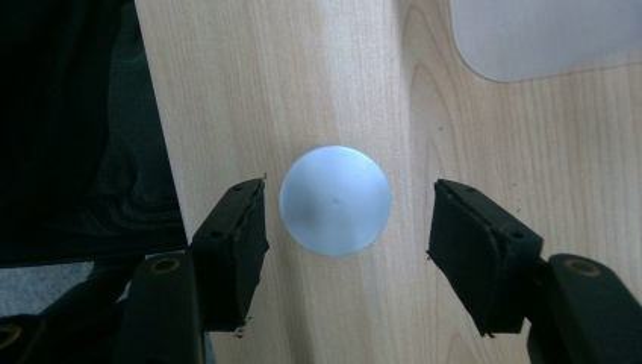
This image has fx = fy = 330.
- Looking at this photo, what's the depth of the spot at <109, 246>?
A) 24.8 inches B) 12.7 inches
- B
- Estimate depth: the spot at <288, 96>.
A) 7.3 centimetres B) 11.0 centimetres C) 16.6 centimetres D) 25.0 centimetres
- C
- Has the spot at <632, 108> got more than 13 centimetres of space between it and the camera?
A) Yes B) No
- A
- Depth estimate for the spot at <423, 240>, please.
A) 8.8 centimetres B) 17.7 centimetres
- B
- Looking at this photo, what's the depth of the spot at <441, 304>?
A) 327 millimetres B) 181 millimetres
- B
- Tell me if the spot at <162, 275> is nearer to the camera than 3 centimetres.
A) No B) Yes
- A
